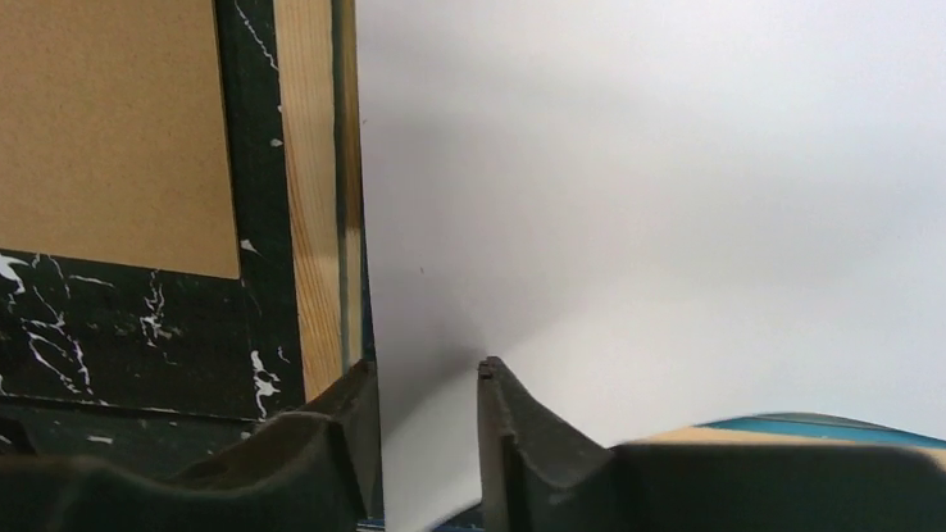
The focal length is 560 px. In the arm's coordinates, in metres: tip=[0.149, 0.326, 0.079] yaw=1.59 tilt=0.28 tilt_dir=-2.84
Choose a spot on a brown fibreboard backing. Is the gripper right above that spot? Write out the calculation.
Brown fibreboard backing: at (72, 157)
Where the gripper would land: (444, 263)
Error right in the image ≈ -0.122 m
Error up in the image ≈ 0.035 m
Image right, in the arm's axes = (cos(yaw), sin(yaw)) = (cos(1.59), sin(1.59)) = (-0.019, 1.000)
Image up, in the arm's axes = (-sin(yaw), cos(yaw)) = (-1.000, -0.019)
Move = error right · image right + error up · image up = -0.122 · (-0.019, 1.000) + 0.035 · (-1.000, -0.019) = (-0.033, -0.123) m
New position = tip + move = (0.149, 0.326) + (-0.033, -0.123) = (0.116, 0.203) m
Length of the move = √((-0.033)² + (-0.123)²) = 0.127 m
Lined up (within 0.02 m)? 0.127 ≥ 0.02, so no
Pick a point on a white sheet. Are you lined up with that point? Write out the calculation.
White sheet: at (683, 174)
Where the gripper would land: (444, 263)
Error right in the image ≈ 0.076 m
Error up in the image ≈ 0.034 m
Image right, in the arm's axes = (cos(yaw), sin(yaw)) = (cos(1.59), sin(1.59)) = (-0.019, 1.000)
Image up, in the arm's axes = (-sin(yaw), cos(yaw)) = (-1.000, -0.019)
Move = error right · image right + error up · image up = 0.076 · (-0.019, 1.000) + 0.034 · (-1.000, -0.019) = (-0.035, 0.075) m
New position = tip + move = (0.149, 0.326) + (-0.035, 0.075) = (0.114, 0.401) m
Length of the move = √((-0.035)² + 0.075²) = 0.083 m
Lined up (within 0.02 m)? 0.083 ≥ 0.02, so no
